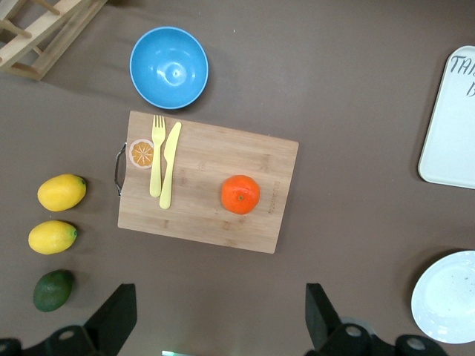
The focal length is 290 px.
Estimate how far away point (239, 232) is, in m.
0.60
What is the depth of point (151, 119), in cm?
55.0
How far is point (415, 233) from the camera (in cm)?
61.9
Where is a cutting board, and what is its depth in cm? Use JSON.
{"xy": [213, 153], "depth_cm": 56.6}
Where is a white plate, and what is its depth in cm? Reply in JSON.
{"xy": [442, 305], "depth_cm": 64.7}
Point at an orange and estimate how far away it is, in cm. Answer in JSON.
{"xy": [240, 189], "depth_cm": 52.4}
